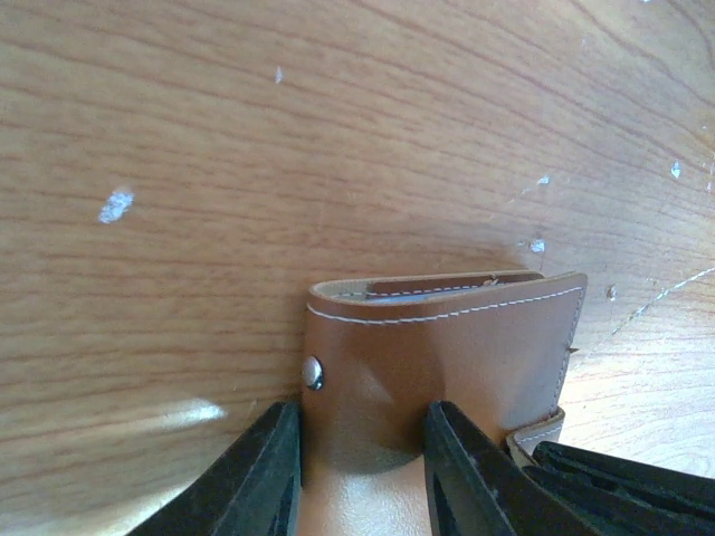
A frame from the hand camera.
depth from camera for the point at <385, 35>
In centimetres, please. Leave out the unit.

8.0

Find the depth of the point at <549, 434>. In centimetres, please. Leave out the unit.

11.9

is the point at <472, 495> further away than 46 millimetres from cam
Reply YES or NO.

YES

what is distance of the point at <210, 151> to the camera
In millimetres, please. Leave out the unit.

72

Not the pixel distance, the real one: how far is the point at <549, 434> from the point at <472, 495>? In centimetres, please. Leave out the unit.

6.9

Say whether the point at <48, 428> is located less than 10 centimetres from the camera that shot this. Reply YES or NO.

YES

